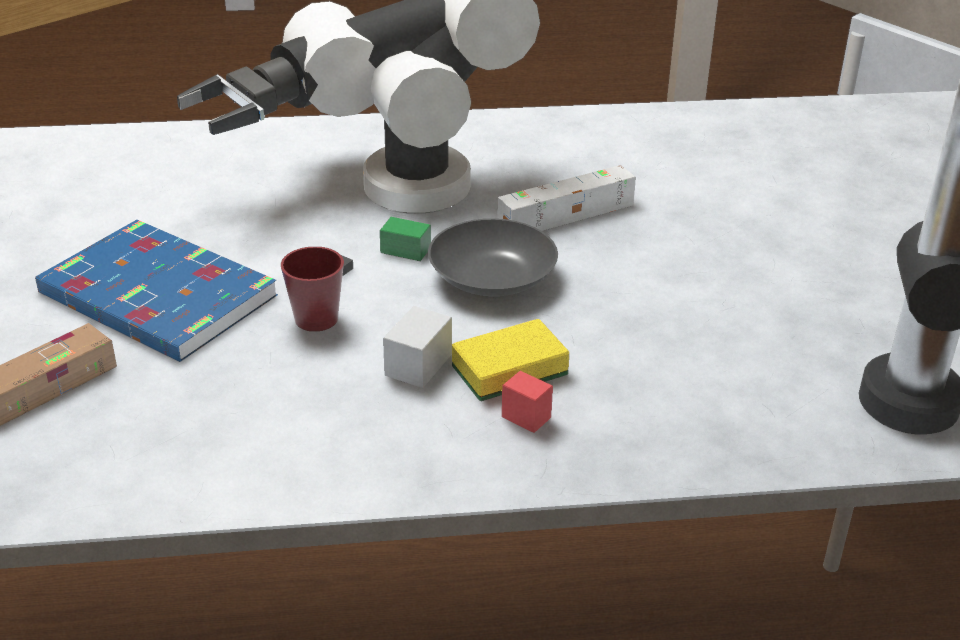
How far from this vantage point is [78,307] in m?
1.467

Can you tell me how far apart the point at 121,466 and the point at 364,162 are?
0.604m

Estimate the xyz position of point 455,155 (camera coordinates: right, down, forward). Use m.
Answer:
(-0.033, -0.222, 1.717)

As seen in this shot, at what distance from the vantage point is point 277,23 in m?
4.389

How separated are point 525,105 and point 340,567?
195.2 cm

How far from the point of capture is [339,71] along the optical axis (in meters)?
1.599

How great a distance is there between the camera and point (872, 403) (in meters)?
1.325

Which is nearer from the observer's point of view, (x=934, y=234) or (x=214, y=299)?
(x=934, y=234)

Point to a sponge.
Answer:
[509,357]

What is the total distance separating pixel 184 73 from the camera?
4055 mm

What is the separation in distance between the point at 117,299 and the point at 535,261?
0.493 m

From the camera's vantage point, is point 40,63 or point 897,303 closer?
point 897,303

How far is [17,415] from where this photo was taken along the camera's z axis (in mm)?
1317

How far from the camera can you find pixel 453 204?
167.1cm

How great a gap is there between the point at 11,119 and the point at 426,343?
2.846 meters

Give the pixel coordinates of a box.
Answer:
(417, 346)

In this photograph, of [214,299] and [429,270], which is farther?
[429,270]

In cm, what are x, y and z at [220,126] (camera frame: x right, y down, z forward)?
(-31.2, -23.2, 153.0)

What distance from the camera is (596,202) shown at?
164.8 centimetres
